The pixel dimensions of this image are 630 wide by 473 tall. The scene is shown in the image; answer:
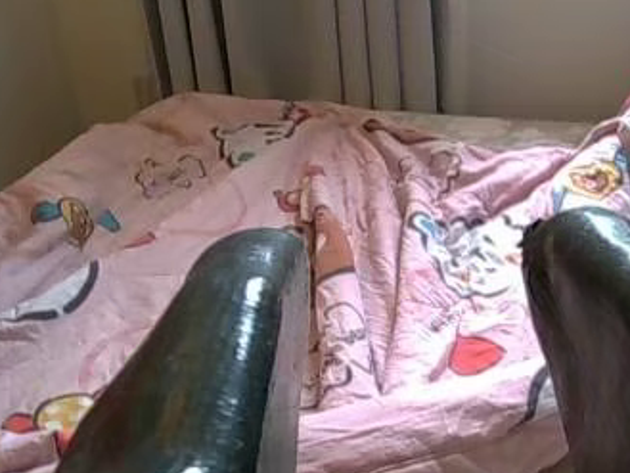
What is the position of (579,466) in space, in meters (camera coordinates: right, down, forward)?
(0.030, 0.026, 0.082)

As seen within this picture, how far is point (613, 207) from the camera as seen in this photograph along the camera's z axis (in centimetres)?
93.3

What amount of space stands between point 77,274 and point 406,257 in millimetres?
379

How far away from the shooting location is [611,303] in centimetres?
7.1

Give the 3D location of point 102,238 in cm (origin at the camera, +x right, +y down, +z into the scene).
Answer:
(-28.1, 0.6, 105.6)

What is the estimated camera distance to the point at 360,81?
1571mm

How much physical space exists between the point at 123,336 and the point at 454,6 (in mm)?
939

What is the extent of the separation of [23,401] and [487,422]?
449 millimetres

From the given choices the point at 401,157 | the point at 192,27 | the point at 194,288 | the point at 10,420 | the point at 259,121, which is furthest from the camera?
the point at 192,27

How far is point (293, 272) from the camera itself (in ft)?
0.280

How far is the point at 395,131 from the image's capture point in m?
1.332

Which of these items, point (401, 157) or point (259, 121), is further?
point (259, 121)

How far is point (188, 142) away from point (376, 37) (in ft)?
1.453

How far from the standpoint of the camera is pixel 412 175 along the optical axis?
1.137 metres

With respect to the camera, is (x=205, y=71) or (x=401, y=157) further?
(x=205, y=71)

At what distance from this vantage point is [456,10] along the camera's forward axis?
4.795 ft

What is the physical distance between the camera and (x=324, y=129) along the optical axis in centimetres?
137.3

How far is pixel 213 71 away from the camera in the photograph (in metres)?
1.651

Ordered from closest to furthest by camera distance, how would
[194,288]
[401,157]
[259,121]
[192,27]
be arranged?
[194,288], [401,157], [259,121], [192,27]

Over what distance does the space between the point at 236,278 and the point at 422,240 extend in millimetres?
880

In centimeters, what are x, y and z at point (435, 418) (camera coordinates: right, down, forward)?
(9.3, 14.2, 57.8)

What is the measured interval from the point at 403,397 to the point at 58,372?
382 mm

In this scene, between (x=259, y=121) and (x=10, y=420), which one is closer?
(x=10, y=420)
